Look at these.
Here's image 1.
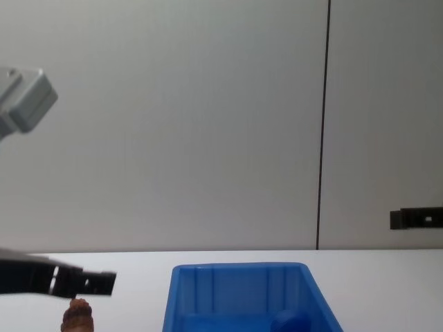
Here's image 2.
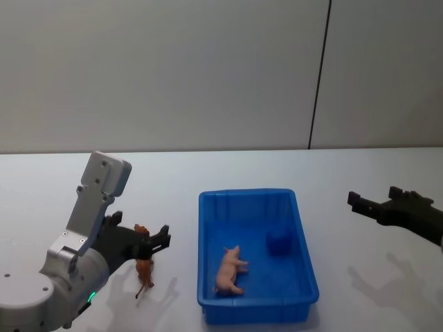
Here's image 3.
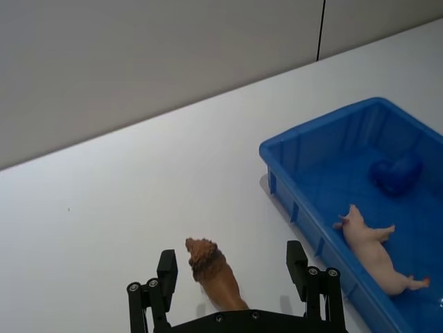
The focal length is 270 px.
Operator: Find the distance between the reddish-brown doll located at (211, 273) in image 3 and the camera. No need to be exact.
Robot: Maybe 23 cm.
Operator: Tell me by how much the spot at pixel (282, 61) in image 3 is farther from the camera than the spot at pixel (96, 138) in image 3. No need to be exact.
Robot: Around 9 cm, I think.
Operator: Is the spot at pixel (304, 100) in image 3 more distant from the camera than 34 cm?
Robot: Yes.
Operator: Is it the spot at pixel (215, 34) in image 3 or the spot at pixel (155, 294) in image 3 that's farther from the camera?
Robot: The spot at pixel (215, 34) in image 3 lies farther out.
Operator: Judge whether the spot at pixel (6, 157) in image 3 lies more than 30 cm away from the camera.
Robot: Yes.
